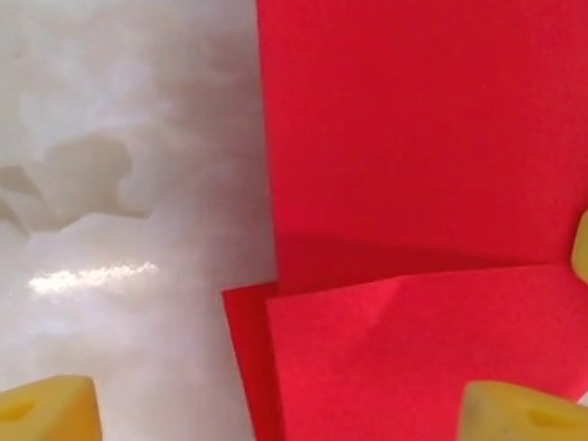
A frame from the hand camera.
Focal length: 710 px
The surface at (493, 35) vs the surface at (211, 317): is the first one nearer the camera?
yes
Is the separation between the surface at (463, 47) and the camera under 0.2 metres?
yes
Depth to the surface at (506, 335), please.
Somewhere near 0.159 metres.
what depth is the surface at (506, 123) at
It's about 0.160 metres away.
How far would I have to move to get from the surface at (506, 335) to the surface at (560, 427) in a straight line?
Estimated: 0.081 metres.
